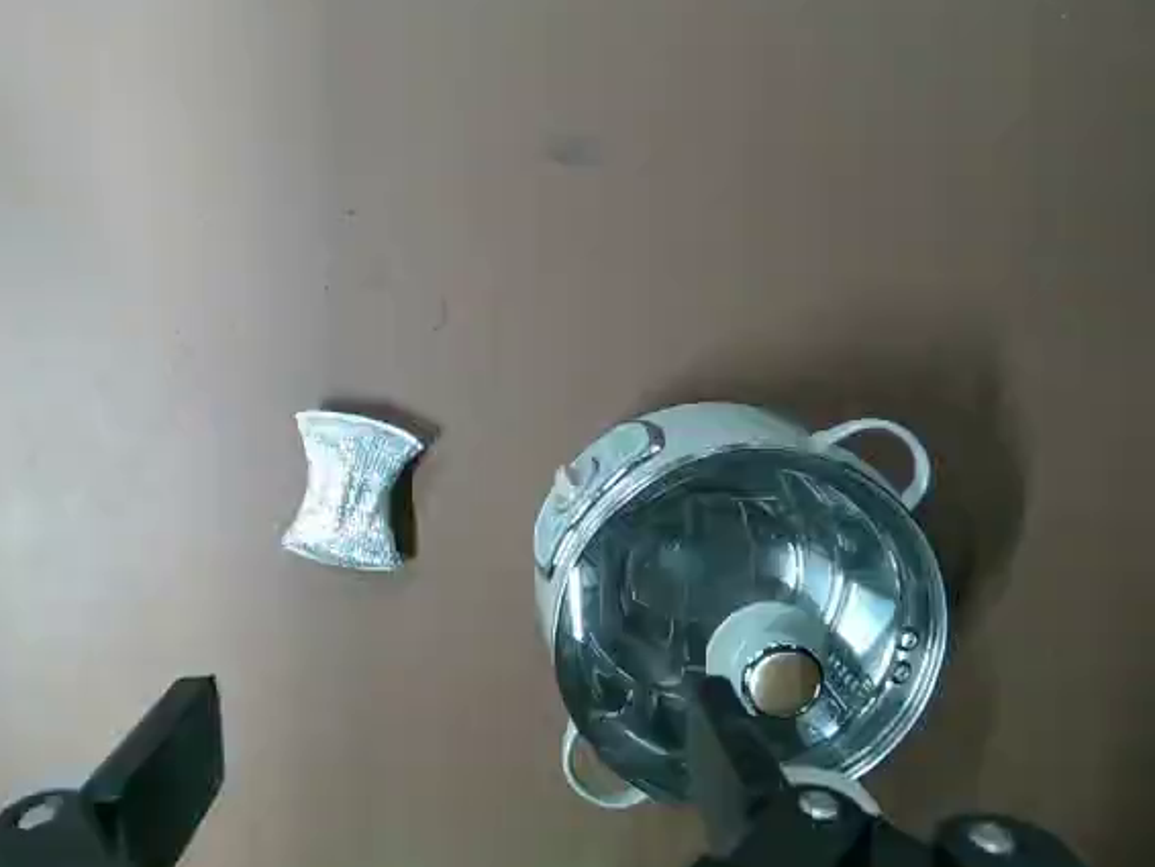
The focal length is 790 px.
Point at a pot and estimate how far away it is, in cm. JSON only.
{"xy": [717, 541], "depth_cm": 59.2}
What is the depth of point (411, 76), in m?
0.546
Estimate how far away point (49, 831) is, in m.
0.092
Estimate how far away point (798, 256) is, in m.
0.568
